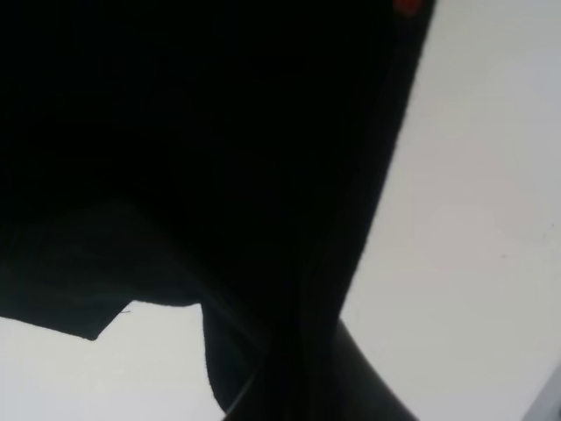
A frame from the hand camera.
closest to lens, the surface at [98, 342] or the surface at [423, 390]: the surface at [98, 342]
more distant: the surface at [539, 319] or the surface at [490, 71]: the surface at [539, 319]
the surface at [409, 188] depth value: 210 mm
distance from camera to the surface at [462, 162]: 208 mm
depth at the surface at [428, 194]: 214 mm
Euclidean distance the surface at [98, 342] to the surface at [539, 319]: 214 mm
